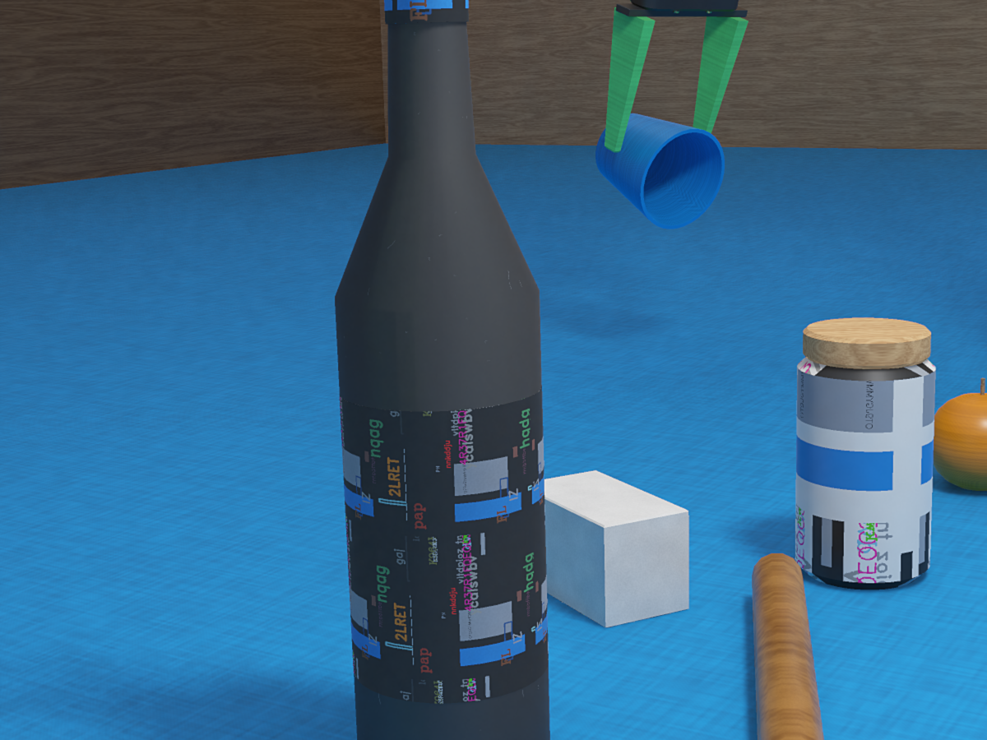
From where the picture was taken, the box at (x=614, y=549) is about 29.3 in away.
From where the picture was taken, the jar at (x=864, y=452) is about 30.4 in away.
From where the picture was taken, the cup at (x=669, y=174) is about 53.1 in away.
From where the picture was taken, the spot at (x=37, y=675) is about 28.2 in away.
From where the picture was taken, the spot at (x=474, y=729) is about 22.8 in away.
From where the picture was taken, the spot at (x=845, y=390) is about 30.3 in away.
